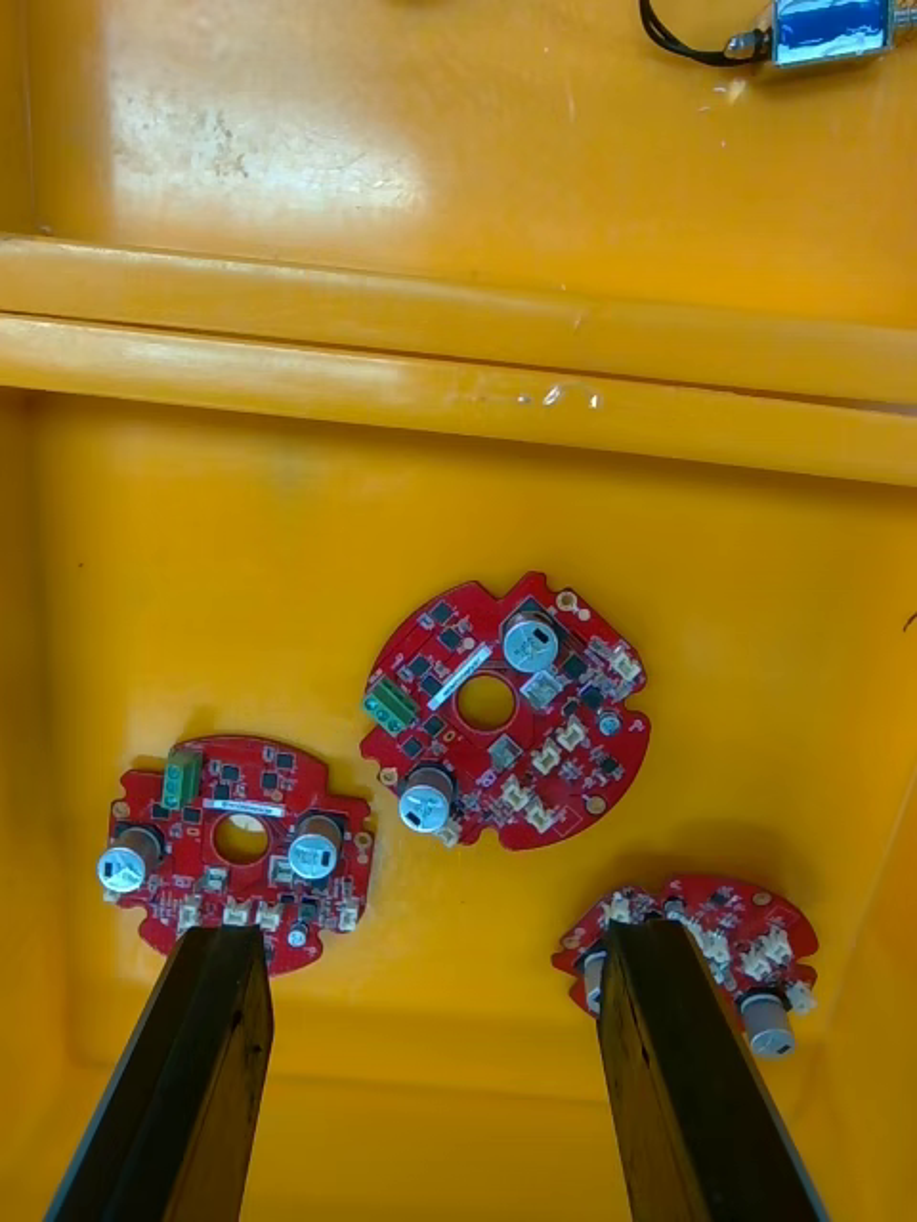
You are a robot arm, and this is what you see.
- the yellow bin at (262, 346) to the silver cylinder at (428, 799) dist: 0.14 m.
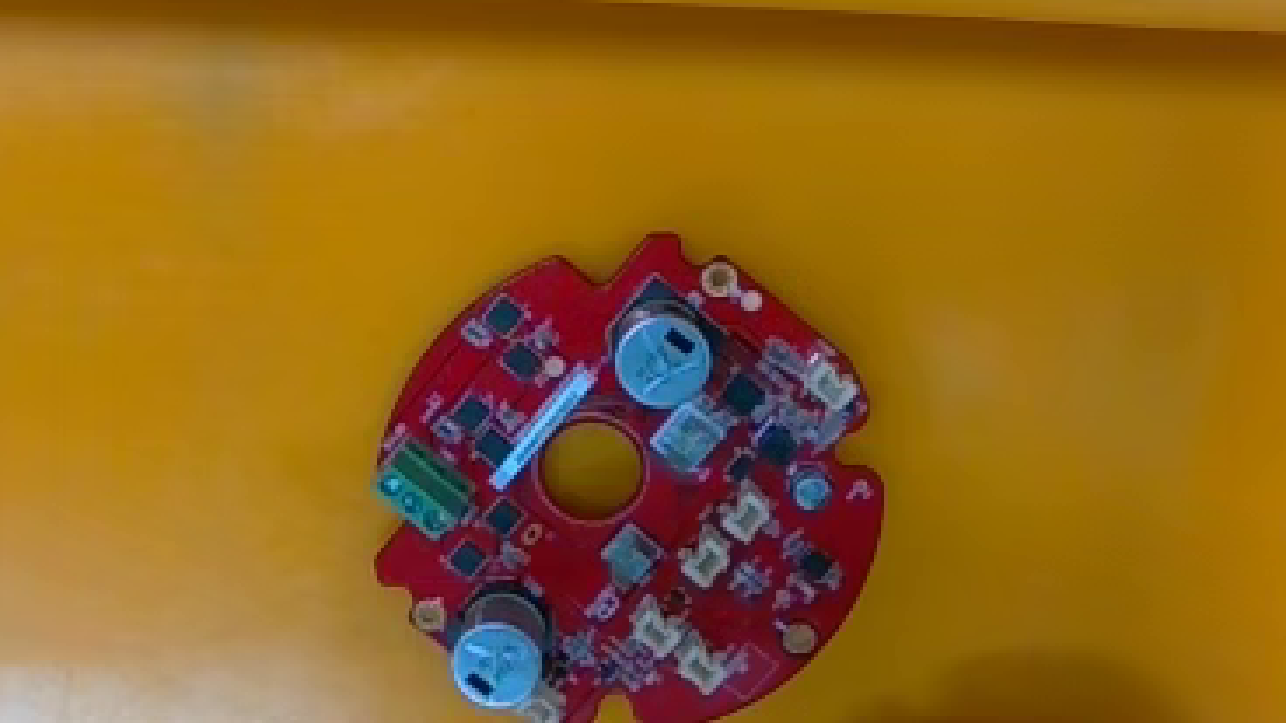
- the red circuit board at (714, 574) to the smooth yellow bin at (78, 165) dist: 0.14 m.
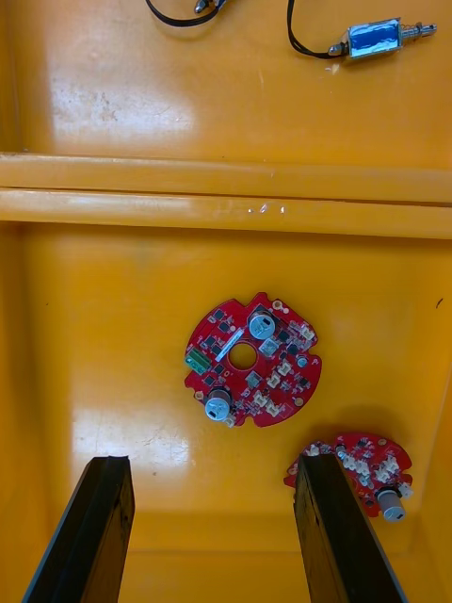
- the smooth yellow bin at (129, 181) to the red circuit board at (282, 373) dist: 0.16 m.
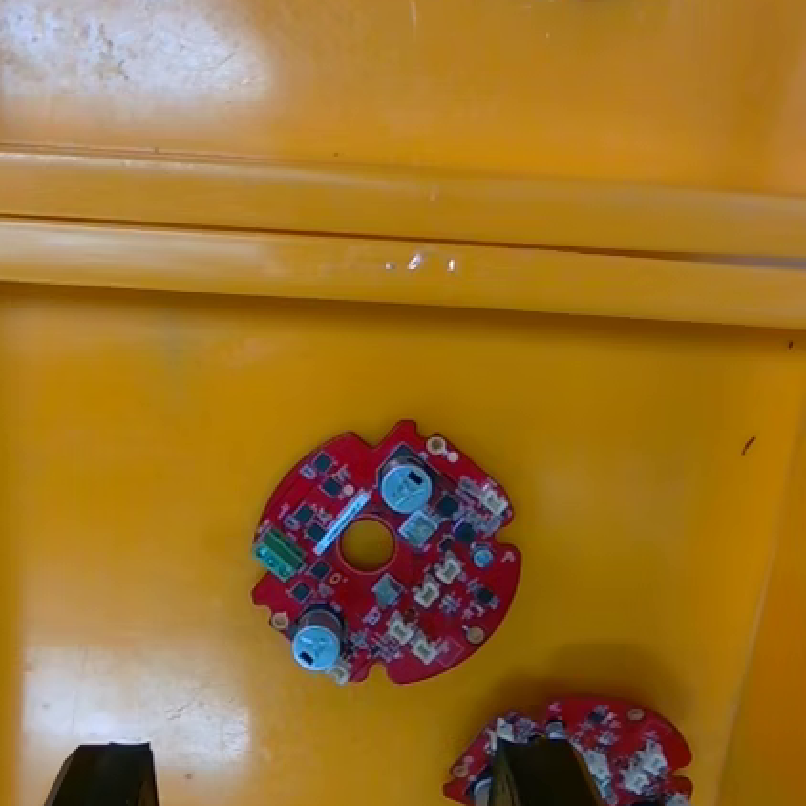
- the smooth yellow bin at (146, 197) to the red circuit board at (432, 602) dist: 0.17 m.
